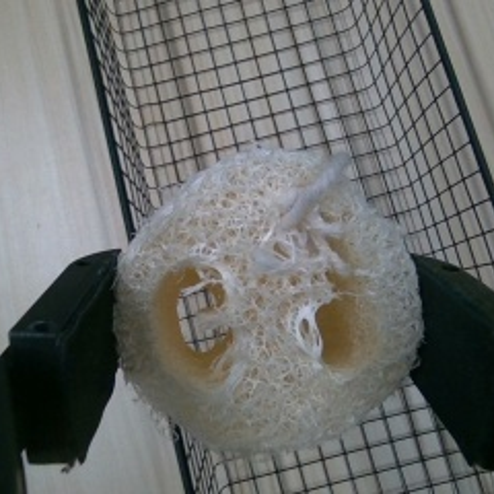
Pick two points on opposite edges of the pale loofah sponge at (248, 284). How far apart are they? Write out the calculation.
Real span ≈ 4.9 cm
Edges: (182, 190), (348, 425)
Span in the image = √((348 - 182)² + (425 - 190)²) = 288 px
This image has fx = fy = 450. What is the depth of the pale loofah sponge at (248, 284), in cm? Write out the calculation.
Depth = focal length × real span / span in the image = 450 × 4.9 / 288 = 7.7 cm
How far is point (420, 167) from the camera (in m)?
0.26
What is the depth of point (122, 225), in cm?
26.6
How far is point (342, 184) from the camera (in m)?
0.07
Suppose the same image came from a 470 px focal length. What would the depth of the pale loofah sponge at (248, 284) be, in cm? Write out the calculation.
Depth = focal length × real span / span in the image = 470 × 4.9 / 288 = 8.0 cm
